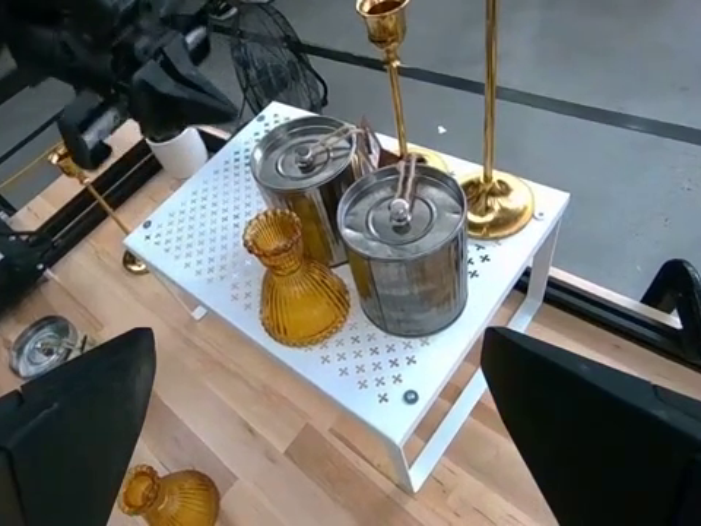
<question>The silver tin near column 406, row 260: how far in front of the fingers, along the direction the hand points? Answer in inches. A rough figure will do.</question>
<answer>about 6 inches</answer>
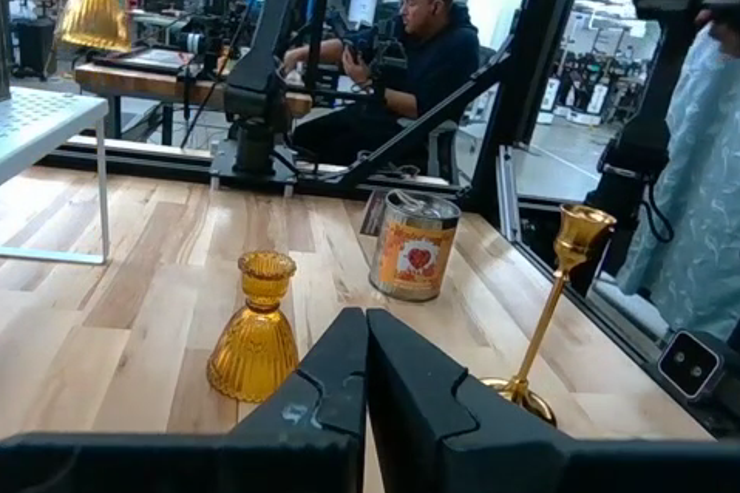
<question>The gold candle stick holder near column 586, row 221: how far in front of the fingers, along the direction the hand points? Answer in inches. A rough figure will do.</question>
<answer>about 8 inches</answer>
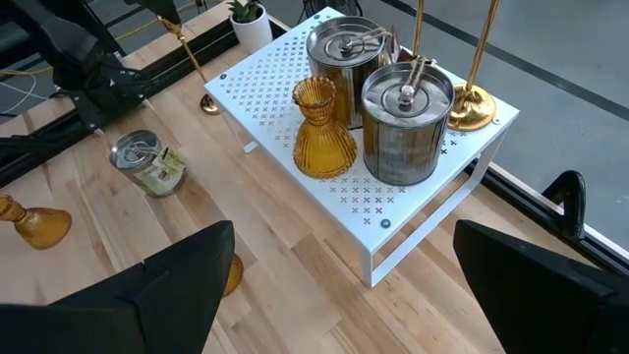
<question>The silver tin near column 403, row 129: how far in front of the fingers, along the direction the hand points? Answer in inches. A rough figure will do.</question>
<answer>about 6 inches</answer>
